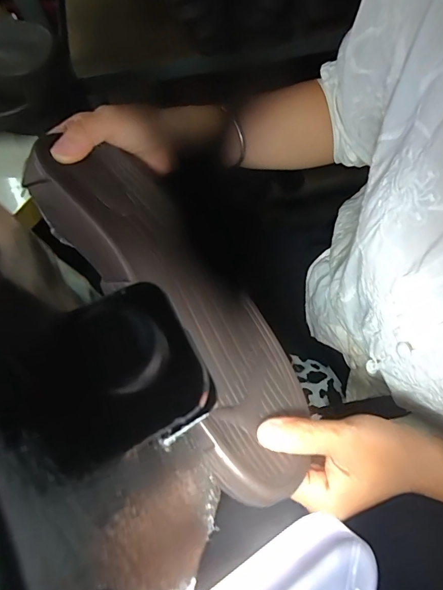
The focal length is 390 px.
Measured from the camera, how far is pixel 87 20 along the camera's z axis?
0.709 meters

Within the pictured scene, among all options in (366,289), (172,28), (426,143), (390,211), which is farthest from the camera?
(172,28)

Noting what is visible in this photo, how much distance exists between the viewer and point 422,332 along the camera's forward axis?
261mm

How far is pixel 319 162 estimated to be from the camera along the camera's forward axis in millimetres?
442

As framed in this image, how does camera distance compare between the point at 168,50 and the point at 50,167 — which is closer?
the point at 50,167

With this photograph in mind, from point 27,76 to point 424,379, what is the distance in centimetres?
46.1

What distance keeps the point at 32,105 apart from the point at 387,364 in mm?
448

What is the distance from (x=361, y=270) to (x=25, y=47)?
414 millimetres

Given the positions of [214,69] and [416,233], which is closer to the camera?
[416,233]

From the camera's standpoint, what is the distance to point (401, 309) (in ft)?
0.882

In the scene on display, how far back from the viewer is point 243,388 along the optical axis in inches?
10.30

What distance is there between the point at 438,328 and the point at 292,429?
0.115 m

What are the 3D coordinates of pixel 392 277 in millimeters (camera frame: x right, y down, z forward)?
(119, -12, 269)

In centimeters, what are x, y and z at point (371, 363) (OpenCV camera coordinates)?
(12.8, 5.8, 33.0)

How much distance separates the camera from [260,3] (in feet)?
1.963

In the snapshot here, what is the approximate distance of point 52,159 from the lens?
27.6 cm

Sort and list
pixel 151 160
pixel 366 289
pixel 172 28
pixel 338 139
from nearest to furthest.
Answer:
pixel 366 289 < pixel 151 160 < pixel 338 139 < pixel 172 28

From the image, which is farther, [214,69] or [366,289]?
[214,69]

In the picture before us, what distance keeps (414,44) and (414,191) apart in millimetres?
91

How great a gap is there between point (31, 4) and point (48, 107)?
0.205 meters

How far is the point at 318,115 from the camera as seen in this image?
41.9 cm

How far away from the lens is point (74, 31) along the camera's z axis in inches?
28.03

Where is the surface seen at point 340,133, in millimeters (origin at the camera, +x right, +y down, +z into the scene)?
(122, -164, 391)
